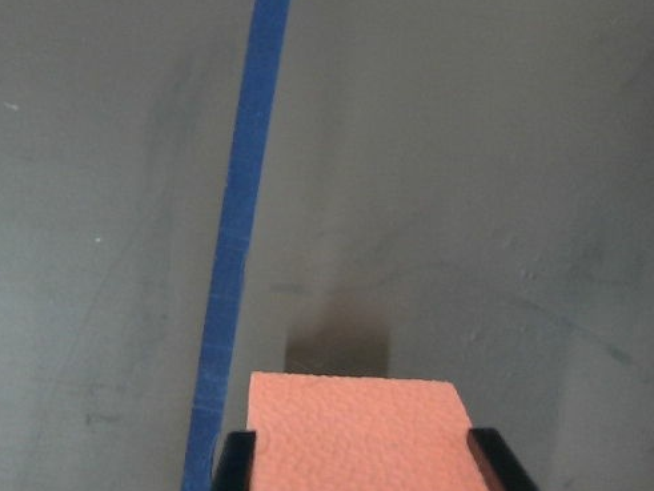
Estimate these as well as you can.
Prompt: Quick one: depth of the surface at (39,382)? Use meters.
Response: That's 0.192 m.

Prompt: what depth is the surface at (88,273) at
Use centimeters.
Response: Roughly 18.8 cm.

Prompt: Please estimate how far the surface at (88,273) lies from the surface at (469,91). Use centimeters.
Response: About 12.8 cm apart.

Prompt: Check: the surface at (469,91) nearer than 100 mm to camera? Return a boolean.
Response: false

